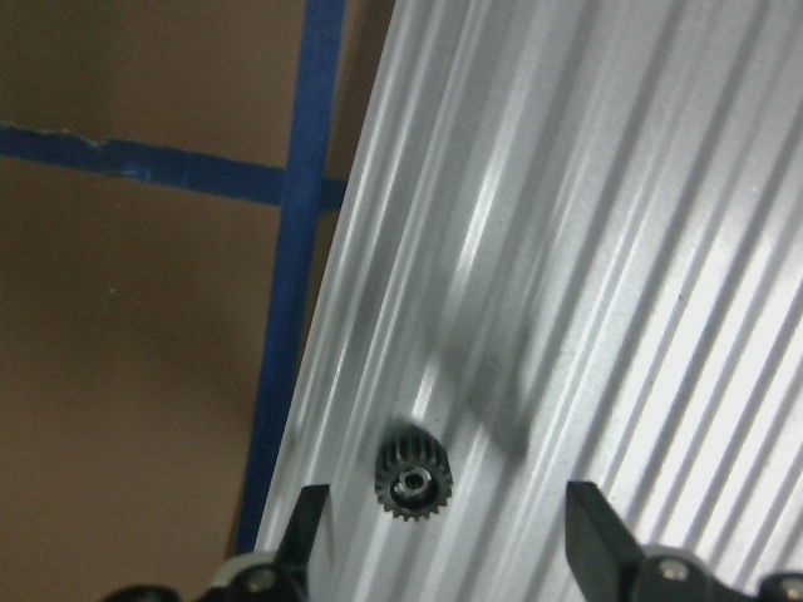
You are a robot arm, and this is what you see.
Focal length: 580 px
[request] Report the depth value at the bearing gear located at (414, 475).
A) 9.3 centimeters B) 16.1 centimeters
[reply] B
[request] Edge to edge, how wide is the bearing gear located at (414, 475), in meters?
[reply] 0.020 meters
